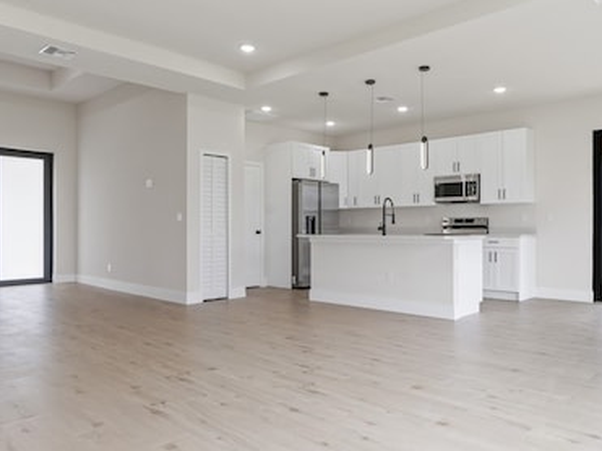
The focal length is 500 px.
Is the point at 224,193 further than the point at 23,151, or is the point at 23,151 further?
the point at 23,151

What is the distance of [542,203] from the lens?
698cm

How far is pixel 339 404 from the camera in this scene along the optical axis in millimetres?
2841

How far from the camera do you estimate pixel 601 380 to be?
3188 mm

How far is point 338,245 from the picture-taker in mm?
6590

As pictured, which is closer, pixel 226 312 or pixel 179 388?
pixel 179 388

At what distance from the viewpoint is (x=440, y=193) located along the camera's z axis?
771 centimetres

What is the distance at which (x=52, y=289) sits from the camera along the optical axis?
8.13 meters

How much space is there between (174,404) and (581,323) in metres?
4.26

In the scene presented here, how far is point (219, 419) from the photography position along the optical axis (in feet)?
8.72

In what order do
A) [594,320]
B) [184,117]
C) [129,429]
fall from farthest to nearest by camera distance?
[184,117]
[594,320]
[129,429]

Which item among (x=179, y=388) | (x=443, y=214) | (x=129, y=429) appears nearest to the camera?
(x=129, y=429)

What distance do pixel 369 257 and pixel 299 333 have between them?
5.97 feet

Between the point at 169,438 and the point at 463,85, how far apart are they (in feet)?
17.6

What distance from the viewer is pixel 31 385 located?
3.29m

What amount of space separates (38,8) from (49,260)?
551 centimetres

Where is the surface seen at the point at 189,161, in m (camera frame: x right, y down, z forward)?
(-1.48, -0.86, 6.73)

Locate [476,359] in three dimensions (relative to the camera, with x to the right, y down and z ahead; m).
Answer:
(1.35, 1.03, 3.74)

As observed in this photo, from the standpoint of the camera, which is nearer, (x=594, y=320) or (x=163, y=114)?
(x=594, y=320)

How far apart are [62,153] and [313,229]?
4673 millimetres

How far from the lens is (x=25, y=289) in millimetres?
8132

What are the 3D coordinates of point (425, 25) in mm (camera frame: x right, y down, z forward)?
(1151, -1832, 4503)

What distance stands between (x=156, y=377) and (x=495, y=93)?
5.46 m
